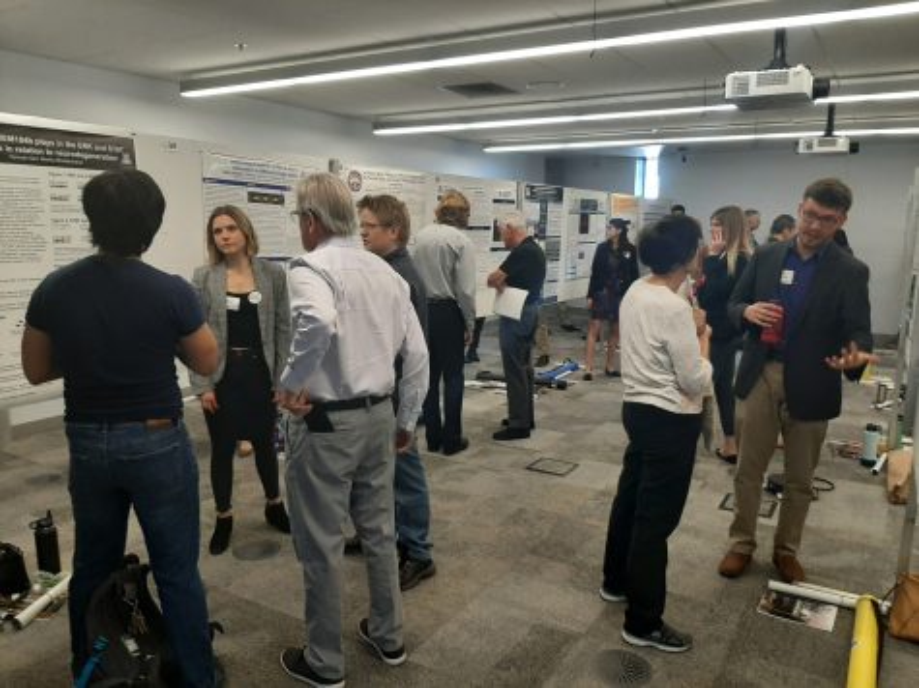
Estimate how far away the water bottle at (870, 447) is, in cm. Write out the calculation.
Opposite edges: (873, 423), (867, 467)
Actual size ~ 27.7 cm
Apparent size = sqrt((873 - 867)**2 + (467 - 423)**2) = 44 px
Focal length ~ 680 px
Depth = focal length * actual size / apparent size = 680 * 27.7 / 44 = 428.1 cm
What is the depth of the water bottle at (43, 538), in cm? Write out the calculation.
Opposite edges: (45, 511), (57, 574)
Actual size ~ 24.7 cm
Apparent size = sqrt((57 - 45)**2 + (574 - 511)**2) = 64 px
Depth = focal length * actual size / apparent size = 680 * 24.7 / 64 = 262.4 cm
